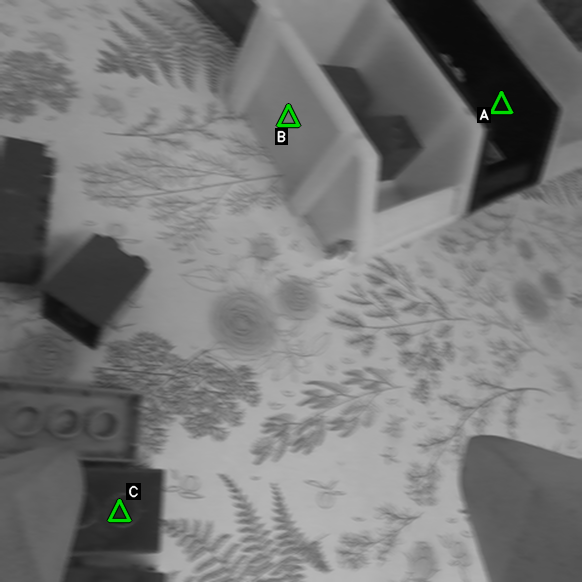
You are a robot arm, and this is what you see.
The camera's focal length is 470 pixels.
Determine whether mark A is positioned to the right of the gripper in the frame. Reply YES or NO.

YES

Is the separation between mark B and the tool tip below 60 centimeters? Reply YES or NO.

YES

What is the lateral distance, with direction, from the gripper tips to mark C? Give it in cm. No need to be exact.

6 centimeters to the left

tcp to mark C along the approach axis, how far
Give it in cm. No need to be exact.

6 centimeters

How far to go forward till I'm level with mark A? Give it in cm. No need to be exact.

37 centimeters

